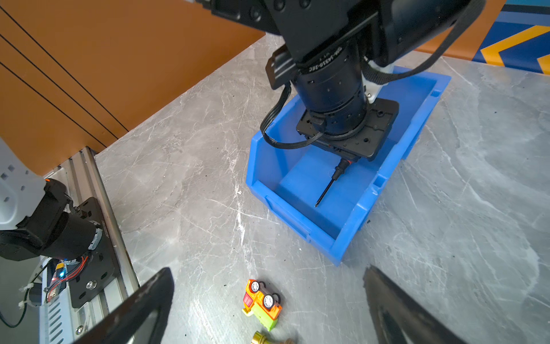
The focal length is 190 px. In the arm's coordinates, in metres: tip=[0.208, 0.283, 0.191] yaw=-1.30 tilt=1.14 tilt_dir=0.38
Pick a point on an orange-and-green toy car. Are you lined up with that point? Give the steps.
Orange-and-green toy car: pixel (262, 306)
Spot straight below the gripper: (301, 304)
Error right in the image ≈ -0.042 m
Error up in the image ≈ -0.002 m
Image right, in the arm's axes = (cos(yaw), sin(yaw)) = (cos(-1.30), sin(-1.30)) = (0.267, -0.964)
Image up, in the arm's axes = (-sin(yaw), cos(yaw)) = (0.964, 0.267)
Move = error right × image right + error up × image up = -0.042 × (0.267, -0.964) + (-0.002) × (0.964, 0.267) = (-0.013, 0.040) m
Goal = tip + move = (0.208, 0.283) + (-0.013, 0.040) = (0.195, 0.323) m
Distance to move = √((-0.013)² + 0.040²) = 0.042 m
Lined up (within 0.02 m)? 0.042 ≥ 0.02, so no
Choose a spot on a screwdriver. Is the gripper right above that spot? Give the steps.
Screwdriver: pixel (341, 166)
Spot straight below the gripper: (301, 304)
Error right in the image ≈ 0.083 m
Error up in the image ≈ 0.163 m
Image right, in the arm's axes = (cos(yaw), sin(yaw)) = (cos(-1.30), sin(-1.30)) = (0.267, -0.964)
Image up, in the arm's axes = (-sin(yaw), cos(yaw)) = (0.964, 0.267)
Move = error right × image right + error up × image up = 0.083 × (0.267, -0.964) + 0.163 × (0.964, 0.267) = (0.179, -0.036) m
Goal = tip + move = (0.208, 0.283) + (0.179, -0.036) = (0.387, 0.247) m
Distance to move = √(0.179² + (-0.036)²) = 0.183 m
Lined up (within 0.02 m)? 0.183 ≥ 0.02, so no
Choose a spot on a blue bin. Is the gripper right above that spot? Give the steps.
Blue bin: pixel (287, 176)
Spot straight below the gripper: (301, 304)
Error right in the image ≈ -0.004 m
Error up in the image ≈ 0.173 m
Image right, in the arm's axes = (cos(yaw), sin(yaw)) = (cos(-1.30), sin(-1.30)) = (0.267, -0.964)
Image up, in the arm's axes = (-sin(yaw), cos(yaw)) = (0.964, 0.267)
Move = error right × image right + error up × image up = -0.004 × (0.267, -0.964) + 0.173 × (0.964, 0.267) = (0.166, 0.050) m
Goal = tip + move = (0.208, 0.283) + (0.166, 0.050) = (0.374, 0.333) m
Distance to move = √(0.166² + 0.050²) = 0.173 m
Lined up (within 0.02 m)? 0.173 ≥ 0.02, so no
